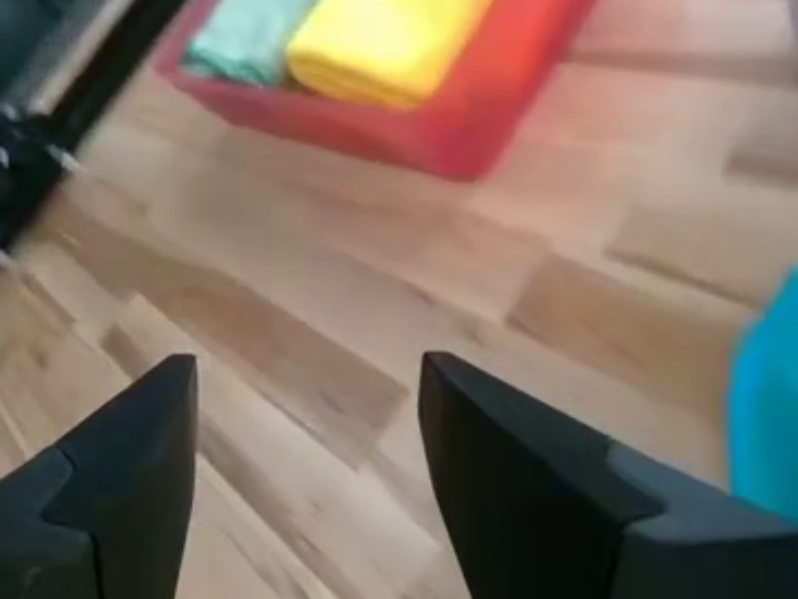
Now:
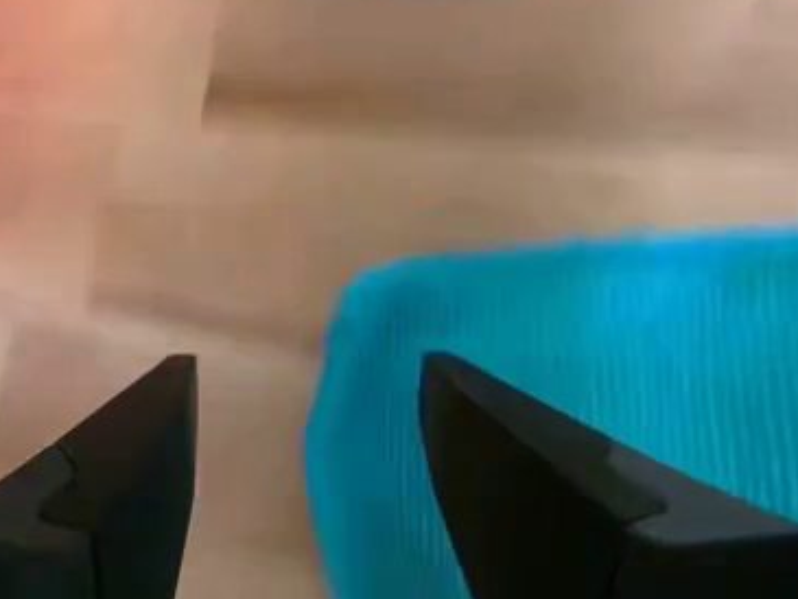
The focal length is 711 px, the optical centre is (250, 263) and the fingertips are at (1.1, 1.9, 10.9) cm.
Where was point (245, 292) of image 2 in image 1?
[718, 269]
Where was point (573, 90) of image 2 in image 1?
out of view
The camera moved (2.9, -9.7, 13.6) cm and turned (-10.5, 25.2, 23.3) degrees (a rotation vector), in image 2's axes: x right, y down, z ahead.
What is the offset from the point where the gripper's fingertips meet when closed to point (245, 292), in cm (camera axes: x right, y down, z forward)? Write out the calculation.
Match in image 1: (718, 269)
Lens distortion: small
Corrected for the turn = (718, 269) rotated by (10.5, -25.2, -23.3) degrees = (312, 42)
Disparity in y = 42 - 292 = -250 px
Pixels from centre = 42 - 263 = -221 px
Depth = (focal length * move down - pixels from centre * move ahead) / disparity = (711 * (-9.7) - (-221) * 13.6) / (-250) = (-6896.7 - (-3005.6)) / (-250) = -3891.1 / (-250) = 15.6 cm
Right of the camera = (x - centre x) * depth / focal length = (245 - 250) * 15.6 / 711 = -0.1 cm
Down from the camera = (y - centre y) * depth / focal length = (292 - 263) * 15.6 / 711 = 0.6 cm
Offset = (right, down, depth) - fingertips = (-0.1, 0.6, 15.6) - (1.1, 1.9, 10.9) = (-1.2, -1.3, 4.7) cm
Between the fingers? no
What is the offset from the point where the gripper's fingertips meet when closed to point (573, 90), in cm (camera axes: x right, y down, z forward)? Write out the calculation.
Match in image 1: out of view, so can't triangulate
Depth: about 13.5 cm
Right of the camera = (x - centre x) * depth / focal length = (573 - 250) * 13.5 / 711 = 6.1 cm
Down from the camera = (y - centre y) * depth / focal length = (90 - 263) * 13.5 / 711 = -3.3 cm
Offset = (right, down, depth) - fingertips = (6.1, -3.3, 13.5) - (1.1, 1.9, 10.9) = (5.0, -5.2, 2.6) cm
Between the fingers? no
